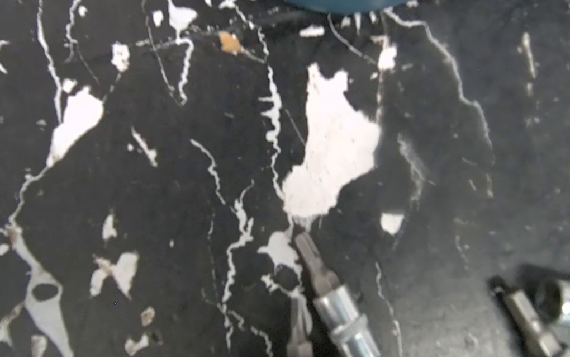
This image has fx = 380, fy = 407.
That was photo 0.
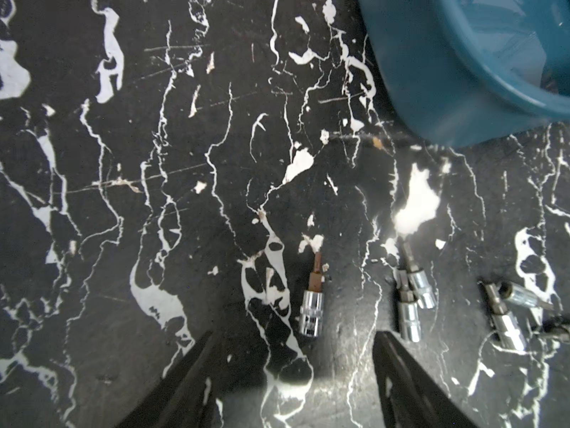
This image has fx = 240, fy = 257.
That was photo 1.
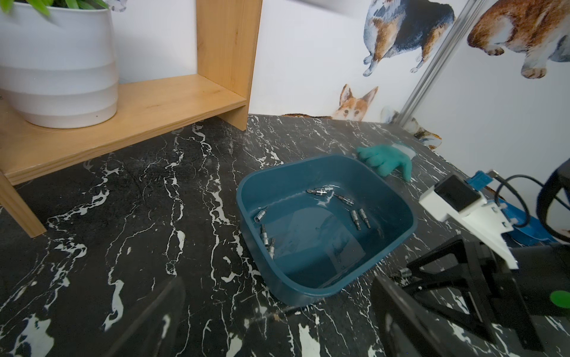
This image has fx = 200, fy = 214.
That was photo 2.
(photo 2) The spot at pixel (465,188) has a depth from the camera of 218 mm.
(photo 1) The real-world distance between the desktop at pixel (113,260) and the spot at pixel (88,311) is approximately 25 mm.
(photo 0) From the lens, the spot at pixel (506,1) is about 108 mm away.
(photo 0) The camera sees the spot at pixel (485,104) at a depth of 104 mm.
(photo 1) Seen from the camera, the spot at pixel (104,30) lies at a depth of 137 mm.
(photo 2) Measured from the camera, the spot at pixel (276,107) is 595 mm away.
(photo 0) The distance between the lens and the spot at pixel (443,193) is 102 mm.
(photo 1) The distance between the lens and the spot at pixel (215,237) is 130 mm.
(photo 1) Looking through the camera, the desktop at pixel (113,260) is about 126 mm away.
